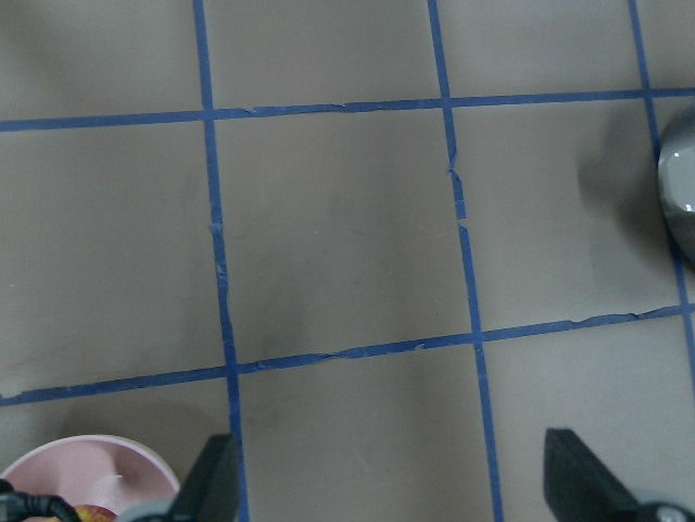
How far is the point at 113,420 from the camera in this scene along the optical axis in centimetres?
43.3

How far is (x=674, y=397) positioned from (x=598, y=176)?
24.4 cm

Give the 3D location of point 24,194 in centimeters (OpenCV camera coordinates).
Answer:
(-28.9, -5.6, 43.8)

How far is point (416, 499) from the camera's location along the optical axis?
1.535 feet

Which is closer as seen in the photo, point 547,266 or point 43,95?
point 43,95

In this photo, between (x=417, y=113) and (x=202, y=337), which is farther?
(x=417, y=113)

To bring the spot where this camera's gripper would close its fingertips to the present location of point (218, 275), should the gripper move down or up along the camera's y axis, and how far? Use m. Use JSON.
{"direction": "up", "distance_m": 0.044}

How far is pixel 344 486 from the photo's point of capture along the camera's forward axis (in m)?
0.46

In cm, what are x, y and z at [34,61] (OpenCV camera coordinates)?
(-28.9, -17.7, 45.0)

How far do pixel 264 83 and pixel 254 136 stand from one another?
0.05 meters

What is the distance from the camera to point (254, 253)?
466 millimetres

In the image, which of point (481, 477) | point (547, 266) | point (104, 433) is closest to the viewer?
point (104, 433)

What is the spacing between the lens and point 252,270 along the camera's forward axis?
46.4 cm

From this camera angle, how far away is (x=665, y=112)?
0.55 metres

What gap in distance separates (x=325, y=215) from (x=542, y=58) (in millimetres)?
292

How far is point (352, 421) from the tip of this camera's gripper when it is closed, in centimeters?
32.0

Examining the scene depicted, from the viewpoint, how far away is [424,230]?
0.49 meters

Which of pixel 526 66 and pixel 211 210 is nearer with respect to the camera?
pixel 211 210

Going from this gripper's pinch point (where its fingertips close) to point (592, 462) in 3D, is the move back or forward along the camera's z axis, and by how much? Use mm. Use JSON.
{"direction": "back", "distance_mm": 36}

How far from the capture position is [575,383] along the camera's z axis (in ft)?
1.66

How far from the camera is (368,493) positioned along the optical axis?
46.1 cm

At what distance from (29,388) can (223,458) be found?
386 mm

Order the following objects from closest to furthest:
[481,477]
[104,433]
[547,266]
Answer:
[104,433] < [481,477] < [547,266]

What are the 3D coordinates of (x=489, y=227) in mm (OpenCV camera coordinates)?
(136, -30, 506)

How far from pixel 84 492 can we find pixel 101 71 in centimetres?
37.2

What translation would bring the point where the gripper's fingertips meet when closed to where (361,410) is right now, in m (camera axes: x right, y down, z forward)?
(-0.004, 0.082, 0.308)
